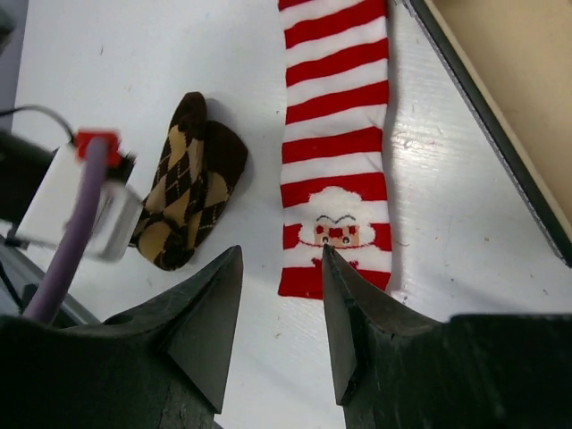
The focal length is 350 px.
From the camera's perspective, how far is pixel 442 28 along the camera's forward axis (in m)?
0.179

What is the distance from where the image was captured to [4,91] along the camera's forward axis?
56.6 centimetres

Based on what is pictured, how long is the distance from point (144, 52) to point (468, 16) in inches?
12.67

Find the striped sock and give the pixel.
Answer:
(335, 134)

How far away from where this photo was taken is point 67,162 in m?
0.176

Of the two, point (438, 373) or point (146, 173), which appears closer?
point (438, 373)

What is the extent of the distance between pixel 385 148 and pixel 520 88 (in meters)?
0.082

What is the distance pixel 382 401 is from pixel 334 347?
47 mm

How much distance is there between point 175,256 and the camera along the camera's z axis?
1.032ft

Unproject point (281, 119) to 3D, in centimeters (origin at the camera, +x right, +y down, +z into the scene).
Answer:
(-0.9, -7.5, 28.2)

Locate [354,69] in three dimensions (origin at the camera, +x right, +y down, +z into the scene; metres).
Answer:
(0.042, -0.098, 0.239)

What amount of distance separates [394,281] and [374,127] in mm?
102

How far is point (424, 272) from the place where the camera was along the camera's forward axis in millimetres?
223

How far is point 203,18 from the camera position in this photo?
331 mm

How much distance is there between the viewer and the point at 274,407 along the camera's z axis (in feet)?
0.926

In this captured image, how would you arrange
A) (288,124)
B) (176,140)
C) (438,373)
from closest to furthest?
(438,373) < (288,124) < (176,140)

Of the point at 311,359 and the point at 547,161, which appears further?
the point at 311,359

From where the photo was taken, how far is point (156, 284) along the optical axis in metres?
0.360
